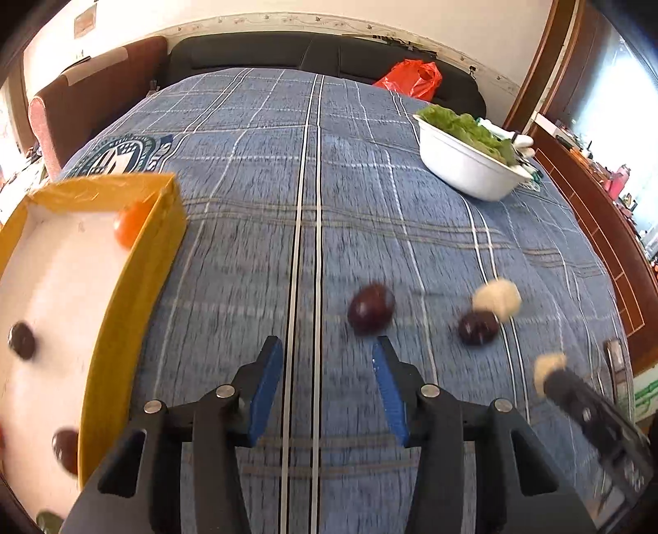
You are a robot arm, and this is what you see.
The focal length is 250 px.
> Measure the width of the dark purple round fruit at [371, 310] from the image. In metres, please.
That'd be about 0.028 metres.
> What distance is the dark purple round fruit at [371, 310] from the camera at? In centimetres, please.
Maybe 12.9 centimetres.
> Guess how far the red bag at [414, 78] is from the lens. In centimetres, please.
It's about 68.1 centimetres away.
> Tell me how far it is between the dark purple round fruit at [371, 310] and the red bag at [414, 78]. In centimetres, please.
The distance is about 97.7 centimetres.
